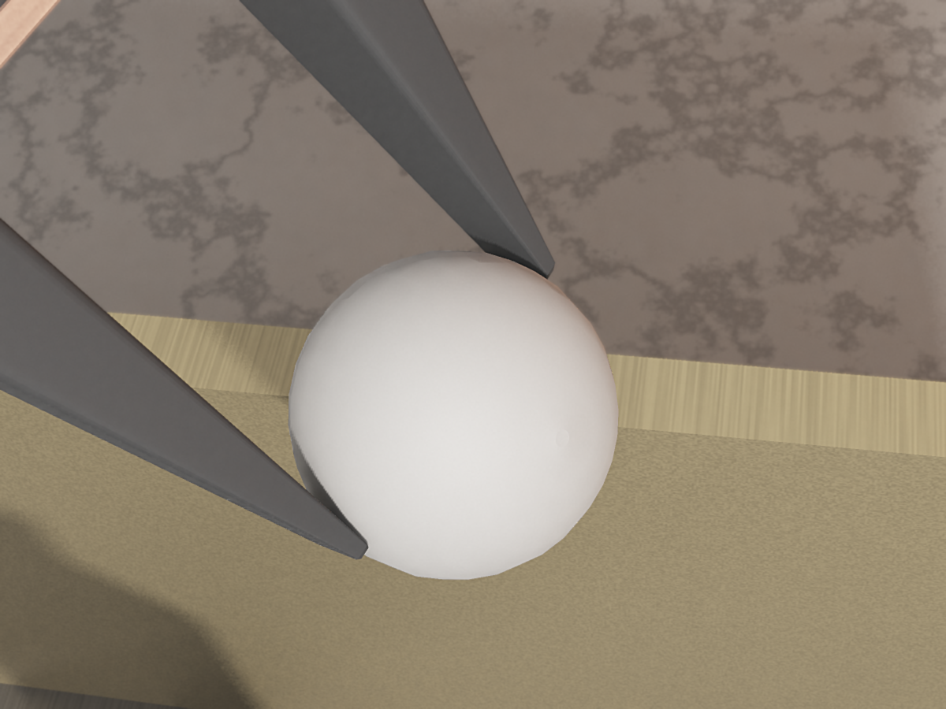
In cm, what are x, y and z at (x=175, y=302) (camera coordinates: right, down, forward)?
(-34.0, -5.9, 159.3)

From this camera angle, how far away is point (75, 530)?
433 millimetres

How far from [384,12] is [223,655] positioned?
322 mm

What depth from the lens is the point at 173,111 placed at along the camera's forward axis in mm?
1762

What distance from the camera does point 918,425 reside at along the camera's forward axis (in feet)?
1.04

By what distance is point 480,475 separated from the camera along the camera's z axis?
0.25 meters

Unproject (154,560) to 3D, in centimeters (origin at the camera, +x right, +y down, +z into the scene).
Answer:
(-10.1, 6.6, 44.3)

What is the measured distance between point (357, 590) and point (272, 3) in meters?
0.23

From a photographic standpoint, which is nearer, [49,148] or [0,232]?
[0,232]

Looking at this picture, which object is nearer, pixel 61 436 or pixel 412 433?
pixel 412 433

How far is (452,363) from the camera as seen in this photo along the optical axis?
25.2 cm

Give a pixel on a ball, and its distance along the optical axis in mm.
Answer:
(454,413), 250 mm

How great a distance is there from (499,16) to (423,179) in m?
1.57

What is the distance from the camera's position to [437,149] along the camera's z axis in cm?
26.5

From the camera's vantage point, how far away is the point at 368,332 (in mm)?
259

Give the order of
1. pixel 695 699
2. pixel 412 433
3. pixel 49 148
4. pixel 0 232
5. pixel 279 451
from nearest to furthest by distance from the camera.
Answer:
1. pixel 0 232
2. pixel 412 433
3. pixel 279 451
4. pixel 695 699
5. pixel 49 148

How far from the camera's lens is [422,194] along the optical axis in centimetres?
164.5

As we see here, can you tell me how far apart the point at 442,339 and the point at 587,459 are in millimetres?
37
